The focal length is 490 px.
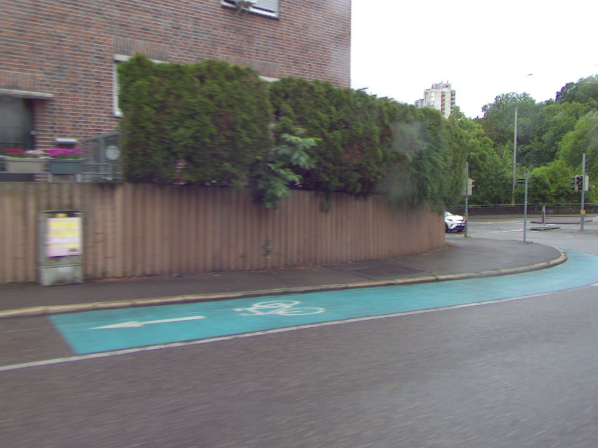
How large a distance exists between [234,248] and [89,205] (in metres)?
2.94

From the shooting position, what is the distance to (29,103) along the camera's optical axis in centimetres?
958

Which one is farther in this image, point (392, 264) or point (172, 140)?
point (392, 264)

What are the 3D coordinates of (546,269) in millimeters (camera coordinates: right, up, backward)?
(6303, -1093, -13482)

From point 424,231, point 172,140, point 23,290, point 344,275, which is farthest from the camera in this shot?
point 424,231

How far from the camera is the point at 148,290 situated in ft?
28.3

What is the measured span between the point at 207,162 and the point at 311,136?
2403mm

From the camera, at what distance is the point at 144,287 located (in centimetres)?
841

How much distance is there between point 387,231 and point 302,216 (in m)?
3.31

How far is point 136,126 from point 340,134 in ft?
14.5

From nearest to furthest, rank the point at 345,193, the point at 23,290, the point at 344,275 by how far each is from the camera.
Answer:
1. the point at 23,290
2. the point at 344,275
3. the point at 345,193

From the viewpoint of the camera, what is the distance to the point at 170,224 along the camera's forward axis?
8873 millimetres

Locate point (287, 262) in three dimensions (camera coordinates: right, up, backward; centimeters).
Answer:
(-26, -80, -1067)

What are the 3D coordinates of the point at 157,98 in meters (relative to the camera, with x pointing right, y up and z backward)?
(-2.39, 2.04, -8.06)

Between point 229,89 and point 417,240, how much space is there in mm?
8254

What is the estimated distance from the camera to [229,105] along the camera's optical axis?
8781 millimetres

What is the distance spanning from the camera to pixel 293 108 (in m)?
9.82

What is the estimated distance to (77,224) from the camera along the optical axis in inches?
304

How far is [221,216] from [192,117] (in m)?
2.05

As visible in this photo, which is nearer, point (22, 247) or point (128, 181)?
point (22, 247)

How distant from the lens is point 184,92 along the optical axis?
8.26 meters

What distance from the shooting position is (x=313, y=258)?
1119 centimetres

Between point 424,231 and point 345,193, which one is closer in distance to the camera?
point 345,193
